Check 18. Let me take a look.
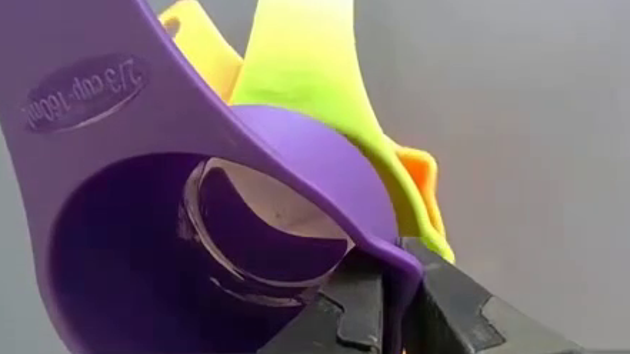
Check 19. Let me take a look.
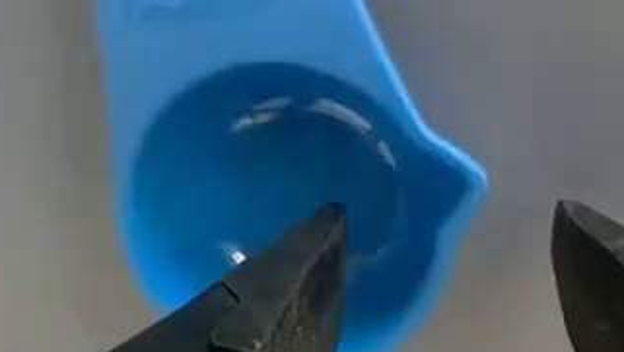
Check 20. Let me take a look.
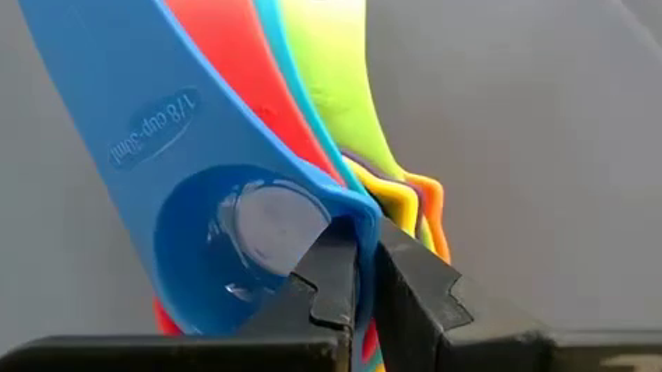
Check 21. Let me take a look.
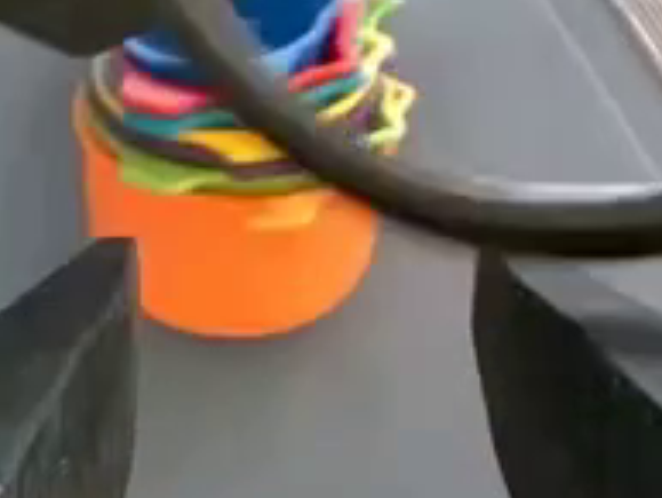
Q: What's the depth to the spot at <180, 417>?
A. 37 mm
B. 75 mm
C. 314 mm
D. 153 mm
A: C
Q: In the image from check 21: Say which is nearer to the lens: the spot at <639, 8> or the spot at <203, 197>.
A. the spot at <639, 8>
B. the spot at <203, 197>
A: B
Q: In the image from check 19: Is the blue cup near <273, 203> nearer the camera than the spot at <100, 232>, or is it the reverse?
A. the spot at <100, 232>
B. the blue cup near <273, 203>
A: B
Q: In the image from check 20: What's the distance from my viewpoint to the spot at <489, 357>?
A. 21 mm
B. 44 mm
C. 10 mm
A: B
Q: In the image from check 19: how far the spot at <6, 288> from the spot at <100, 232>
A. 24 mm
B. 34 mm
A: B
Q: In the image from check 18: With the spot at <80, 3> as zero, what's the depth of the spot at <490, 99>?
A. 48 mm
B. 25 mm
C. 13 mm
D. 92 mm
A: D
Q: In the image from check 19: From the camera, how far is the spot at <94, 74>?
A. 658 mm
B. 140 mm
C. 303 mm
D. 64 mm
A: B
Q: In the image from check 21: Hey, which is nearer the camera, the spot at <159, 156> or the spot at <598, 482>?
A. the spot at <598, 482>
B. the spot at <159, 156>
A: A
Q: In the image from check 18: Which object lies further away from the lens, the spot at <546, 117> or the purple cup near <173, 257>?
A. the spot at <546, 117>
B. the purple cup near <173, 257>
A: A
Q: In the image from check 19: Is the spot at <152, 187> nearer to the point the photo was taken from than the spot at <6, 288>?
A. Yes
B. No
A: A
